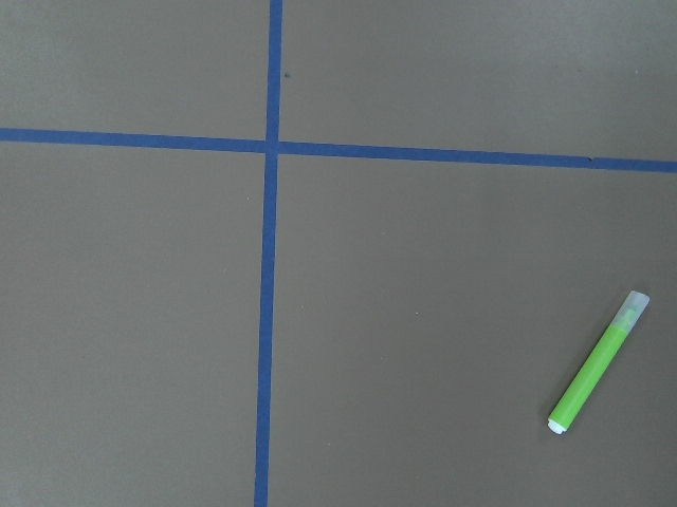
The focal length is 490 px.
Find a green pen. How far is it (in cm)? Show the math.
Location: (593, 369)
Opposite edges: (553, 430), (640, 294)
Size in the image = √((640 - 553)² + (430 - 294)²) = 161 px
Physical size ≈ 13.3 cm
Depth = focal length · physical size / size in the image = 490 · 13.3 / 161 = 40.5 cm
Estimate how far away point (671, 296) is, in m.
0.417
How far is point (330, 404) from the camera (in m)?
0.386
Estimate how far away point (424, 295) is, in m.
0.397
